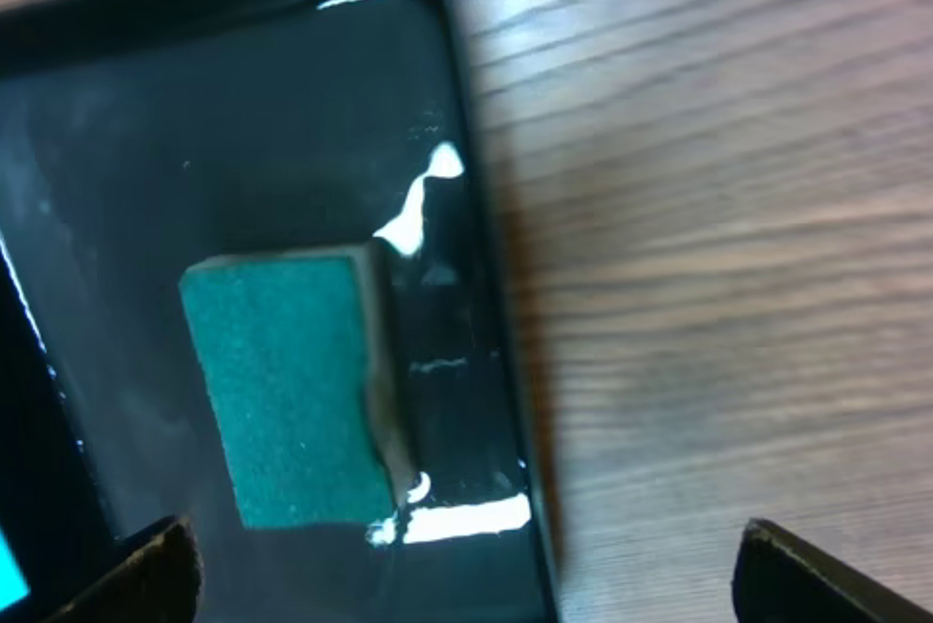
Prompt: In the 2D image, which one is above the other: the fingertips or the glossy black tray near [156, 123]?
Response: the glossy black tray near [156, 123]

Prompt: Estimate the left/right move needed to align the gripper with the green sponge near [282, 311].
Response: left by 0.06 meters

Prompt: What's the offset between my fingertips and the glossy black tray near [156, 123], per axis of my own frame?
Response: left by 0.10 meters, then up by 0.05 meters, then forward by 0.14 meters

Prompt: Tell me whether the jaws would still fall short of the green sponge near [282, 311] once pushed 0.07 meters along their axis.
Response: yes

